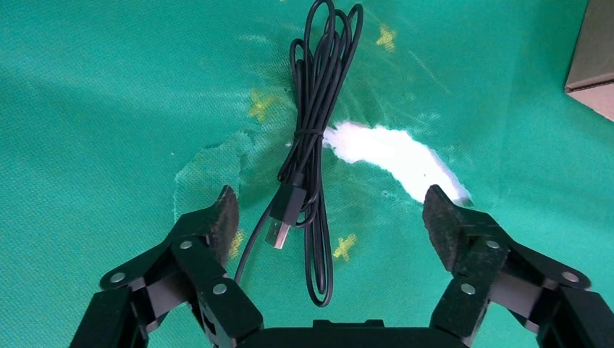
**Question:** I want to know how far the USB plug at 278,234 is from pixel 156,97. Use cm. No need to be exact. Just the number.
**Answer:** 9

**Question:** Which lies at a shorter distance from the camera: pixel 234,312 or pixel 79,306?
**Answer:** pixel 234,312

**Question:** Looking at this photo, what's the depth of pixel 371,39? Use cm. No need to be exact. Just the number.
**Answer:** 18

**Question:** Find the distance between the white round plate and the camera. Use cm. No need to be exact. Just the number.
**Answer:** not in the image

